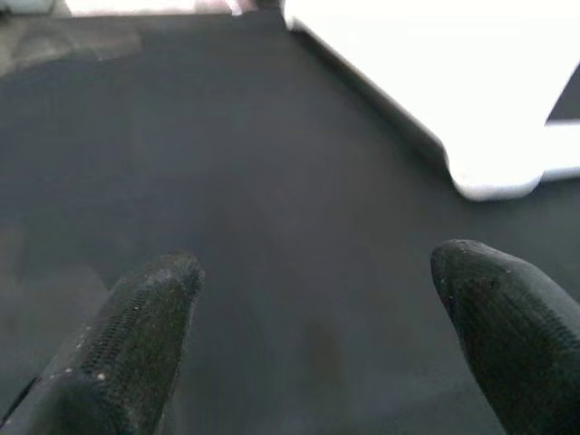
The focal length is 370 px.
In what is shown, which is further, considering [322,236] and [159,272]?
[322,236]

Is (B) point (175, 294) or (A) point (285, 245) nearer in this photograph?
(B) point (175, 294)

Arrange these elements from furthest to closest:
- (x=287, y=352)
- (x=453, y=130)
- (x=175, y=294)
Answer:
(x=453, y=130)
(x=287, y=352)
(x=175, y=294)

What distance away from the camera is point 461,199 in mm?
369

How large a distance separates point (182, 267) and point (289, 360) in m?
0.17

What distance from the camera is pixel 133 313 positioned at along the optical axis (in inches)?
2.76

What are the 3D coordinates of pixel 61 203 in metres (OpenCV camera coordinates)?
(-0.214, -0.012, 0.338)

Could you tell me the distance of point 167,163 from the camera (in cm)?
39.1

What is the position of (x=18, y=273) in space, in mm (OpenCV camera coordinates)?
(-209, 43, 279)

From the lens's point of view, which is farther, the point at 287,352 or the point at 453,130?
the point at 453,130

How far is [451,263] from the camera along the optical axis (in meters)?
0.09

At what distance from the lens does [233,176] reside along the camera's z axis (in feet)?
1.24

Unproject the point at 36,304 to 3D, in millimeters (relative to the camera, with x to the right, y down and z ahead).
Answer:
(-182, 62, 260)

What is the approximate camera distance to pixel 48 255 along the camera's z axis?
0.29 metres

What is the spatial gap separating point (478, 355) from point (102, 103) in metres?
0.52

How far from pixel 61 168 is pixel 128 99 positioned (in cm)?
16.2

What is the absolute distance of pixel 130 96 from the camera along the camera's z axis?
0.50 meters

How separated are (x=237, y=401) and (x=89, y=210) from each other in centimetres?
22.2

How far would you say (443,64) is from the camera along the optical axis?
1.158 ft

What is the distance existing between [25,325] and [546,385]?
0.29 meters

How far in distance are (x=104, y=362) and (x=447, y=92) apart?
14.49 inches

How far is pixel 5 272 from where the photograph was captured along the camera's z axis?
0.28 metres

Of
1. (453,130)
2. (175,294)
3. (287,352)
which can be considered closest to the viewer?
(175,294)
